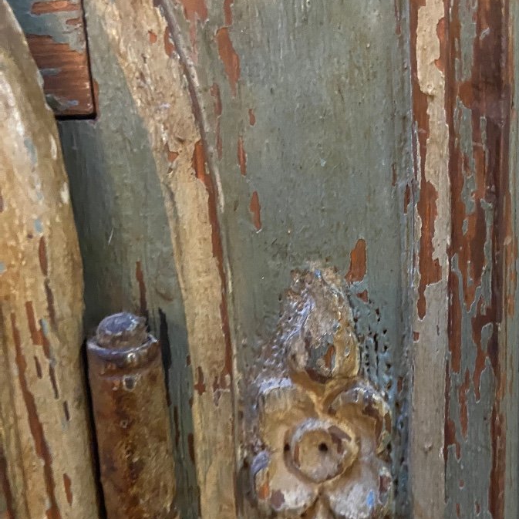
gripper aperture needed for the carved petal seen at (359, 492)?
0.6 inches
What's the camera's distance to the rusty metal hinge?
9.4 inches
